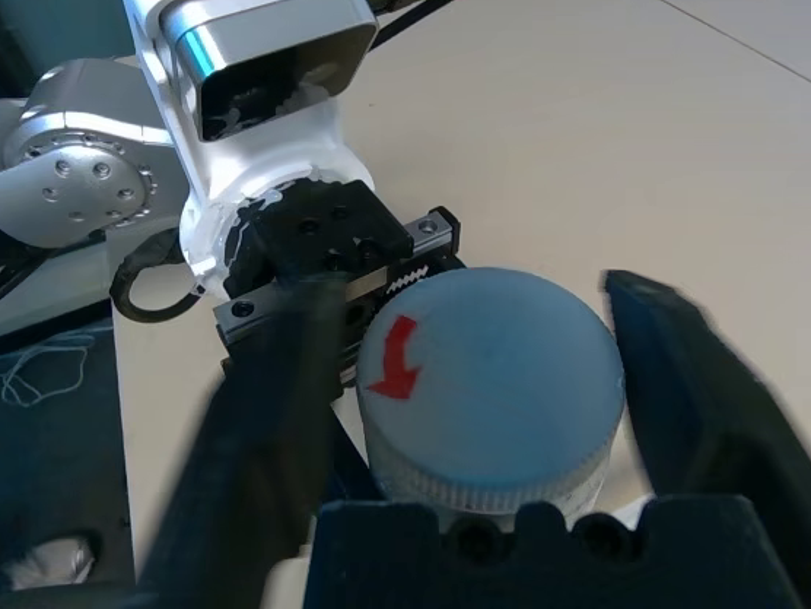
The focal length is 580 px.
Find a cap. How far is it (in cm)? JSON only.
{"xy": [489, 374], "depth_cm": 10.8}
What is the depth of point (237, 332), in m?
0.139
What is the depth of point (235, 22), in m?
0.126
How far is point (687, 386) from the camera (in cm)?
8.7
